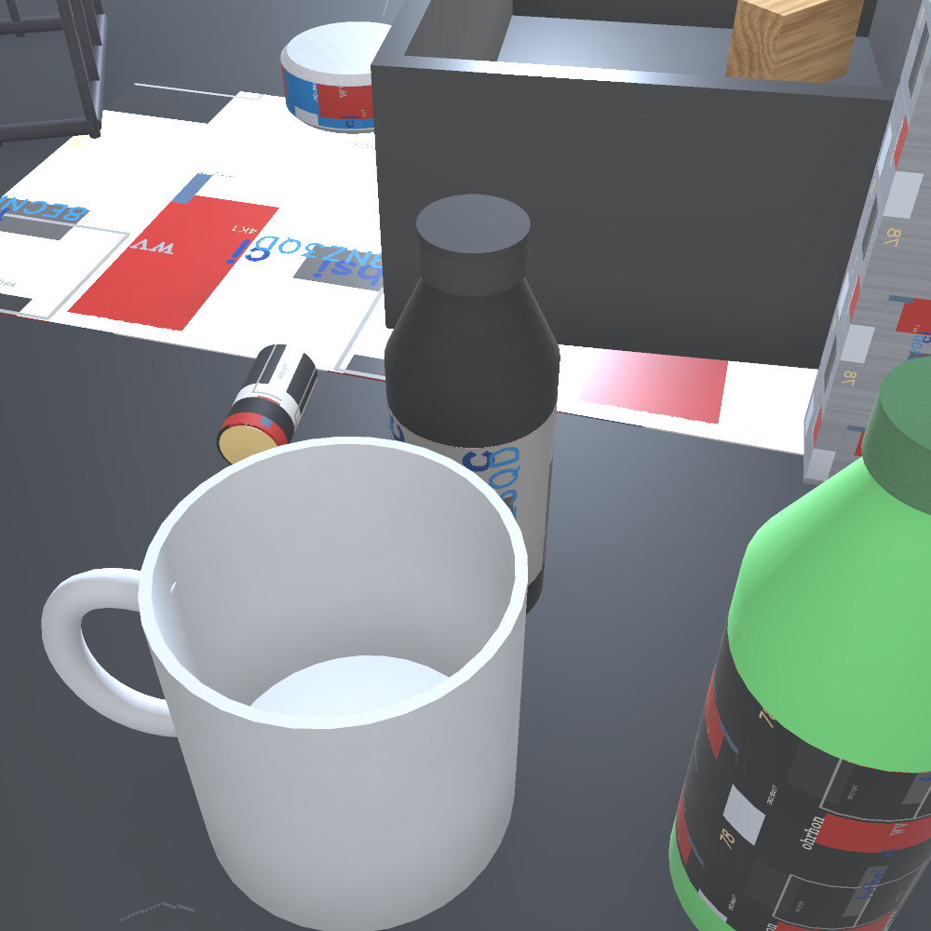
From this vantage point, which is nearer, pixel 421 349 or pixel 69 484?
pixel 421 349

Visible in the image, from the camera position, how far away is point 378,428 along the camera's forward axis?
43.8 cm

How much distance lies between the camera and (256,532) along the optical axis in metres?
0.298

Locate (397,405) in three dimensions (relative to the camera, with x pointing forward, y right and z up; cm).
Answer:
(31.0, -2.0, 1.7)

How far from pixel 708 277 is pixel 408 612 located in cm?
20.2

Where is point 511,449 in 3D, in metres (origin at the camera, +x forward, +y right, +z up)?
(0.309, 0.013, 0.005)

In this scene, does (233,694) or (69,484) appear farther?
(69,484)

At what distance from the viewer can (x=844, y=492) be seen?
20.6 centimetres

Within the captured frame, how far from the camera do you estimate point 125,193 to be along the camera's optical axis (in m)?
0.576

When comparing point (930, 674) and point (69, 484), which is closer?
point (930, 674)

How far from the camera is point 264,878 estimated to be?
0.912 feet

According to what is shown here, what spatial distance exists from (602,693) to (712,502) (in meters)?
0.099

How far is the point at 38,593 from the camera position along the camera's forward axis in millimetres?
374

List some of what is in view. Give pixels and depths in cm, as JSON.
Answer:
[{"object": "mug", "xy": [329, 632], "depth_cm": 34.0}, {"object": "bottle", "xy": [479, 360], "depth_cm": 29.1}]

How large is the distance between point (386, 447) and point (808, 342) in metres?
0.242

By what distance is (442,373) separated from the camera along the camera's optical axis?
0.294 m

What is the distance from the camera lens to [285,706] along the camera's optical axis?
0.336m

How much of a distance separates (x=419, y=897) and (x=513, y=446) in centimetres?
12.4
